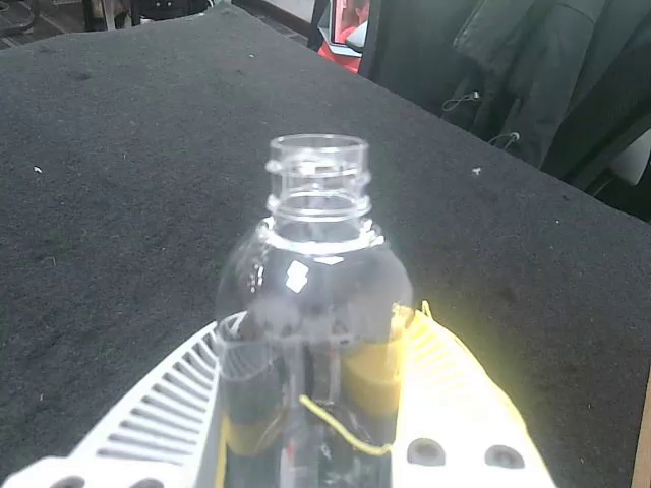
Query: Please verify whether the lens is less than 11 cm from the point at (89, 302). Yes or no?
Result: No.
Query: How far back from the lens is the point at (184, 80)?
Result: Around 40.0 cm.
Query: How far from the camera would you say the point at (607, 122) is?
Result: Around 62.4 cm.
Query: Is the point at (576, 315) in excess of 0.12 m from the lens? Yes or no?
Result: Yes.
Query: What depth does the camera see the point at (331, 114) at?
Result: Around 40.9 cm.
